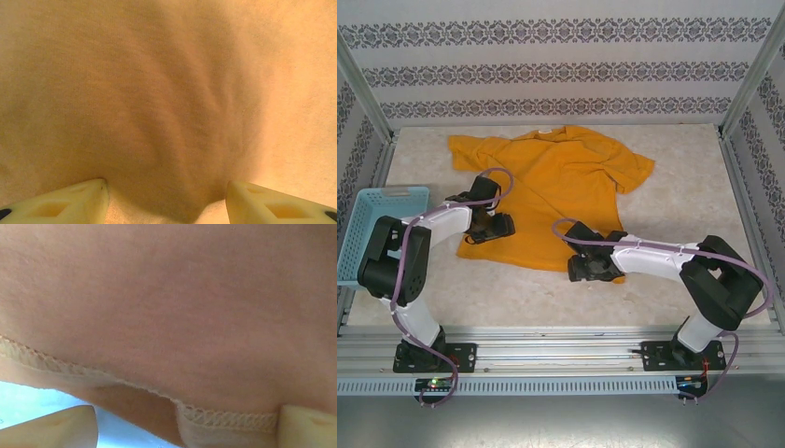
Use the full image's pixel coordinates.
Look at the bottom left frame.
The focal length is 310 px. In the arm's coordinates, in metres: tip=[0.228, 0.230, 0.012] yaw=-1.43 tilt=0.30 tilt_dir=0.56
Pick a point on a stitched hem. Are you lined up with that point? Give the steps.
Stitched hem: pixel (226, 417)
Spot straight below the gripper: (188, 420)
Offset right in the image ~ 0.011 m
Offset up in the image ~ 0.002 m
Image right, in the arm's axes = (cos(yaw), sin(yaw)) = (cos(-1.43), sin(-1.43)) = (0.140, -0.990)
Image up, in the arm's axes = (-sin(yaw), cos(yaw)) = (0.990, 0.140)
Move = offset right * image right + offset up * image up = 0.011 * (0.140, -0.990) + 0.002 * (0.990, 0.140) = (0.004, -0.011) m
Goal = tip + move = (0.228, 0.230) + (0.004, -0.011) = (0.232, 0.219) m
Length of the move = sqrt(0.004**2 + (-0.011)**2) = 0.012 m
Lined up (within 0.02 m)? 0.012 < 0.02, so yes
